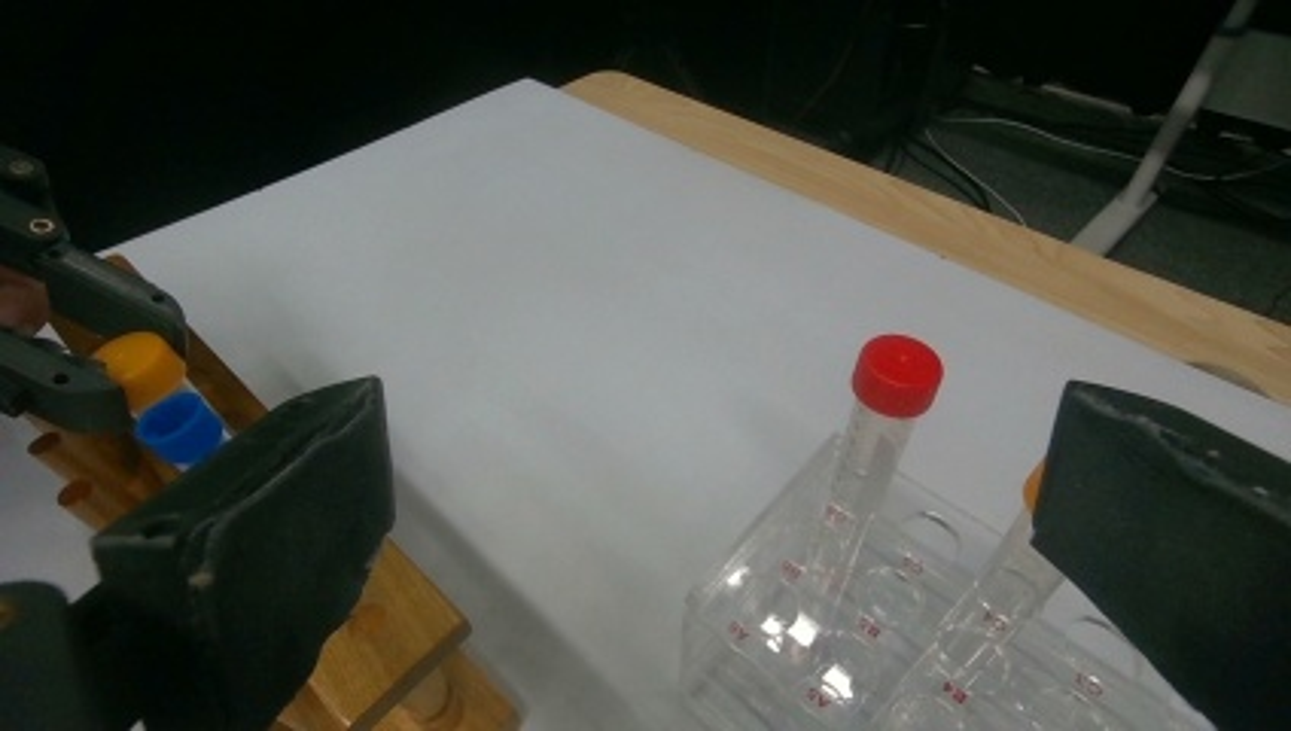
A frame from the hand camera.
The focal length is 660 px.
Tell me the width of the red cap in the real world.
It measures about 1.9 centimeters.

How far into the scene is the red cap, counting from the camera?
Maybe 16.6 centimeters.

